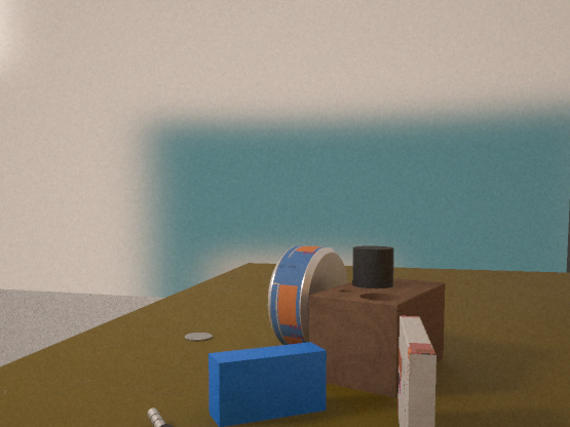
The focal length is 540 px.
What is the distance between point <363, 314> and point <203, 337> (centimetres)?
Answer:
17.8 centimeters
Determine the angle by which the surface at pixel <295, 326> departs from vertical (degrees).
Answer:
22 deg
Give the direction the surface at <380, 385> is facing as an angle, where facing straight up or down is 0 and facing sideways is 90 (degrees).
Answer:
90 deg
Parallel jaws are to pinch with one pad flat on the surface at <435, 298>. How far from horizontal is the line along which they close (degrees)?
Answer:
0 deg
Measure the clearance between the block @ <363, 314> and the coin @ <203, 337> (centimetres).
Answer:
12.2 centimeters
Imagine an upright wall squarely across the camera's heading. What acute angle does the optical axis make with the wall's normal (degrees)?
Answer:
2 deg
